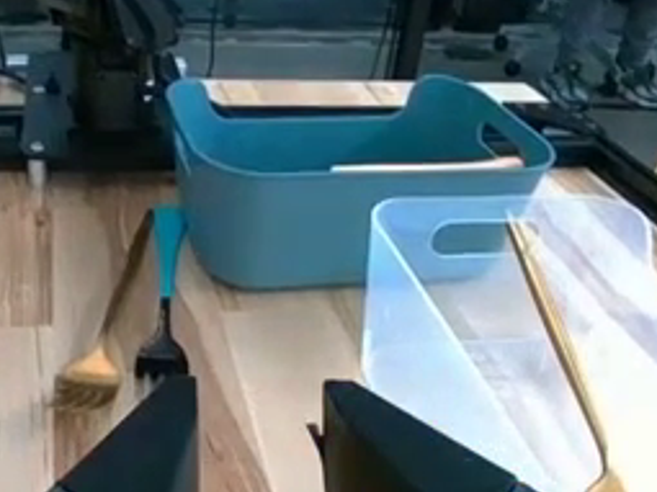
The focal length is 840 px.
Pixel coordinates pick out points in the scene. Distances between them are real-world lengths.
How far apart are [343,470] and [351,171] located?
34.7 cm

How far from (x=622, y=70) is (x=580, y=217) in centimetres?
322.4

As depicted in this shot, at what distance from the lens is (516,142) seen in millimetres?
525

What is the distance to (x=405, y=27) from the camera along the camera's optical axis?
269.5cm

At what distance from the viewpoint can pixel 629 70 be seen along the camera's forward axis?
353.9 centimetres

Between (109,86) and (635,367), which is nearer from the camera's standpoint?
(635,367)

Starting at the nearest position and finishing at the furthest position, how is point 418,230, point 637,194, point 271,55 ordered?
point 418,230
point 637,194
point 271,55

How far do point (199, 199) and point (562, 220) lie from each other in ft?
0.792

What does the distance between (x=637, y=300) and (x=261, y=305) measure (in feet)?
0.735

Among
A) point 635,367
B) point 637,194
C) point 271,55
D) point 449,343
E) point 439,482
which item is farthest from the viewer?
point 271,55

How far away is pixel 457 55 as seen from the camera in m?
3.585

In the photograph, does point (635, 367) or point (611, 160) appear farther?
point (611, 160)

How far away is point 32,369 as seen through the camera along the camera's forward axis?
38.2cm

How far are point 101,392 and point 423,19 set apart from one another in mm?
2474

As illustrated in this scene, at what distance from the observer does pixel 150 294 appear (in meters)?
0.451

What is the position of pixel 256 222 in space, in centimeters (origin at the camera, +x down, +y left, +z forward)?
(-1.2, 3.9, 44.0)

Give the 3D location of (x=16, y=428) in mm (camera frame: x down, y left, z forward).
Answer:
(80, 136, 347)

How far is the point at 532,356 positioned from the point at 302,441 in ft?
0.474

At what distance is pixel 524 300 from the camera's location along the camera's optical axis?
47.9cm

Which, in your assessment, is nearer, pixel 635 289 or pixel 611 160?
pixel 635 289

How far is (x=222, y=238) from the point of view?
45.3cm

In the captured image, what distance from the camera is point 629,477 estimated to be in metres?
0.388

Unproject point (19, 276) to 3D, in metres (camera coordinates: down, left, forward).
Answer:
(0.017, 0.172, 0.446)
